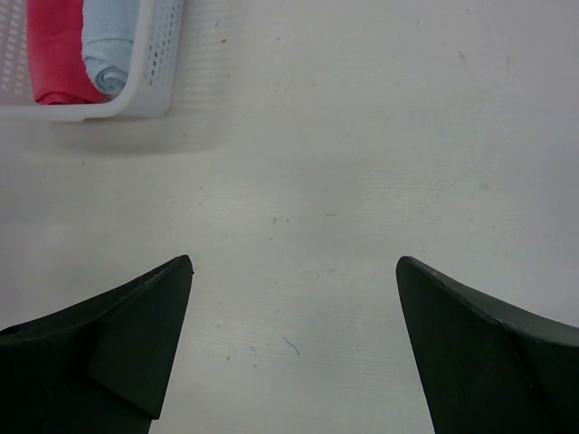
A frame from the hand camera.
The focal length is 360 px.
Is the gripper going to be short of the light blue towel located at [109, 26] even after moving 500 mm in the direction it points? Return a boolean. False
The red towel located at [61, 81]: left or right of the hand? Left!
